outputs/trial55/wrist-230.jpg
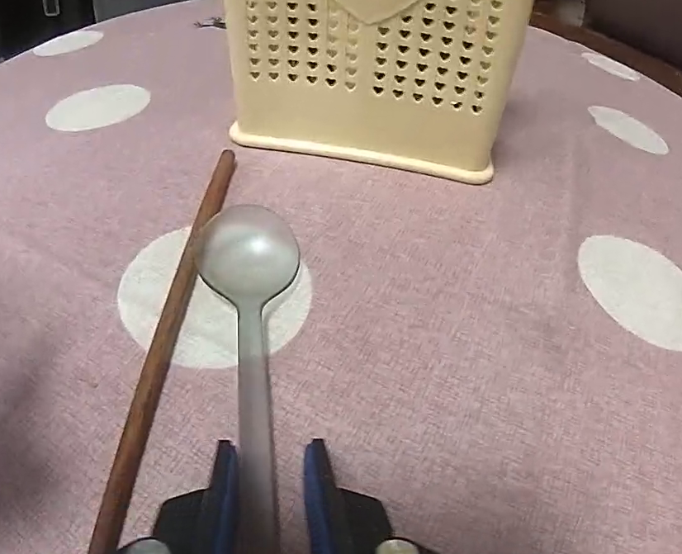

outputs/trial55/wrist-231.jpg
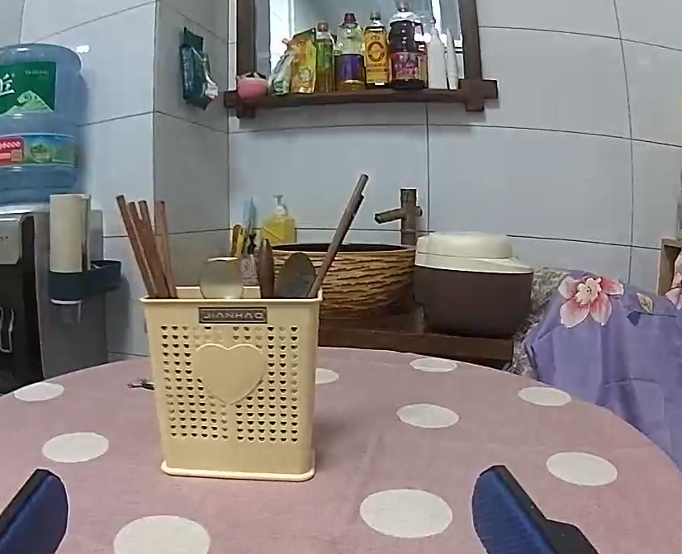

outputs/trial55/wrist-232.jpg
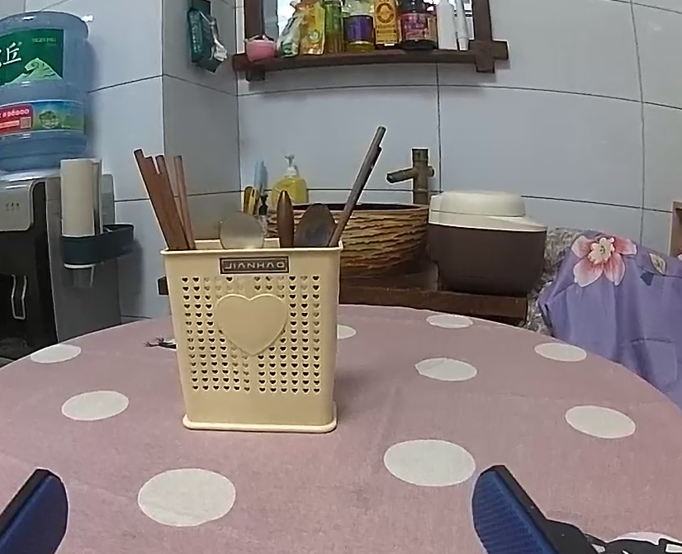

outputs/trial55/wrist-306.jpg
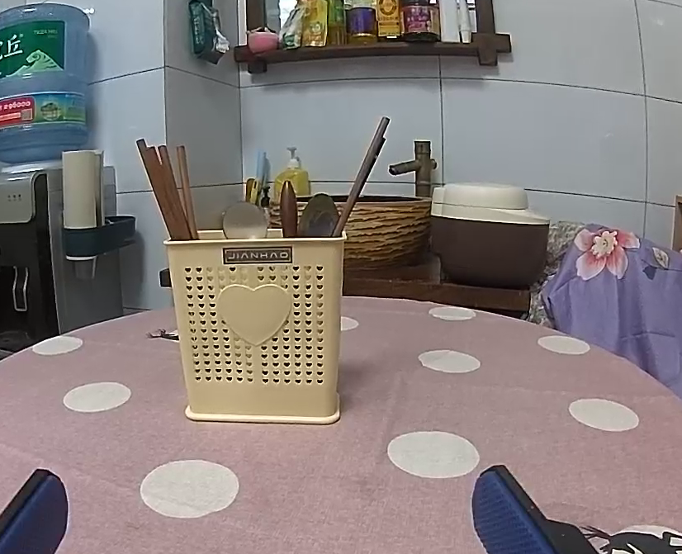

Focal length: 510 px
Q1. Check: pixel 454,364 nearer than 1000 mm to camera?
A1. Yes.

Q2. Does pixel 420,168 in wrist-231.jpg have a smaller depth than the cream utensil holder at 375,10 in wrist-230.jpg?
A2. No.

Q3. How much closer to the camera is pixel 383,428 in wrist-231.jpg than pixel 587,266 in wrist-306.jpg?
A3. 361 mm.

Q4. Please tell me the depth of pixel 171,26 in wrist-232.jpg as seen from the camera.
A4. 1090 mm.

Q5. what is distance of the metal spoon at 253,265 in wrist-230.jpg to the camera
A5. 167 mm.

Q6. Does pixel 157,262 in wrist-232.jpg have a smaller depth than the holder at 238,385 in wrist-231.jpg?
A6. No.

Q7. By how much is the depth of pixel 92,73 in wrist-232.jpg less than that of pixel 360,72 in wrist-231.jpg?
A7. 183 mm.

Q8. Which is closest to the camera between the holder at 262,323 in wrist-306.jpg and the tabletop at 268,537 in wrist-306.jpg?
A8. The tabletop.

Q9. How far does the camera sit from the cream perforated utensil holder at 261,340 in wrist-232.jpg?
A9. 394 mm.

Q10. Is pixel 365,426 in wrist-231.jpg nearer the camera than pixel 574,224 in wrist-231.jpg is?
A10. Yes.

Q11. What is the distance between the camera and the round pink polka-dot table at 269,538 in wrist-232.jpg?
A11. 272 mm.

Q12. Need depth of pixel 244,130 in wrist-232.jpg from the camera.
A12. 1471 mm.

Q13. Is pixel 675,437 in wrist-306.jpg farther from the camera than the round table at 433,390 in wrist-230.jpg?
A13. Yes.

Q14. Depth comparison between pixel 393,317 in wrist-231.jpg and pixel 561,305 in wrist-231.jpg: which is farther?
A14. Pixel 393,317 in wrist-231.jpg.

